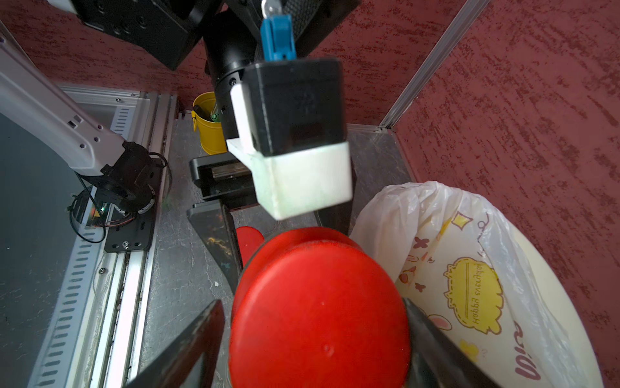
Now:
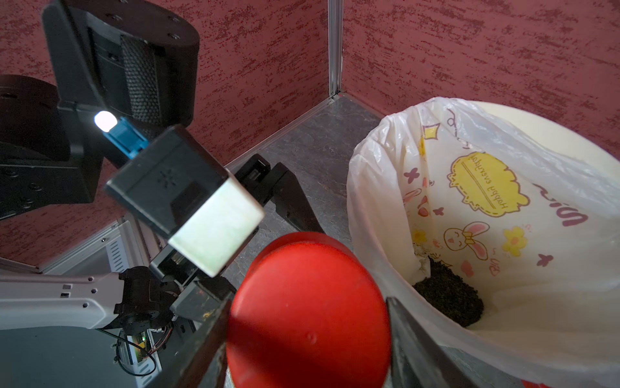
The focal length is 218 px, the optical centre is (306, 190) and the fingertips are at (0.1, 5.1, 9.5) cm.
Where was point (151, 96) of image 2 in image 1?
[302, 18]
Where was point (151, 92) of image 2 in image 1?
[305, 15]
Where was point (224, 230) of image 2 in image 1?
[313, 186]
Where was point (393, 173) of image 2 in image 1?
[414, 232]
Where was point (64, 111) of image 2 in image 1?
out of view
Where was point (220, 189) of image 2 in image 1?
[334, 146]
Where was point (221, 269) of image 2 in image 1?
[284, 215]
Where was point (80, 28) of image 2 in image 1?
out of view
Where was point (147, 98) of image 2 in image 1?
[298, 16]
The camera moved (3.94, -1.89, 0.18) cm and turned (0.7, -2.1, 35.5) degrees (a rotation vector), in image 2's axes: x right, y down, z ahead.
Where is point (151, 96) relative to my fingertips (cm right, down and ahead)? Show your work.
Match in image 1: (302, 18)
Lens distortion: small, but non-square pixels can throw off triangulation
Estimated depth ≈ 12.7 cm
Right of the camera ≈ -9.0 cm
Down from the camera ≈ -5.1 cm
Offset = (right, down, depth) − fingertips = (-9.0, -5.1, 12.7) − (0.1, 5.1, 9.5) = (-9.1, -10.2, 3.2) cm
Is that point where the fingertips would close? no
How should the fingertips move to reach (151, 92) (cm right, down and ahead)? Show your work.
Match in image 1: (305, 15)
Lens distortion: small, but non-square pixels can throw off triangulation
Estimated depth ≈ 12.5 cm
Right of the camera ≈ -8.9 cm
Down from the camera ≈ -5.2 cm
Offset = (right, down, depth) − fingertips = (-8.9, -5.2, 12.5) − (0.1, 5.1, 9.5) = (-9.0, -10.3, 3.0) cm
Is that point where the fingertips would close? no
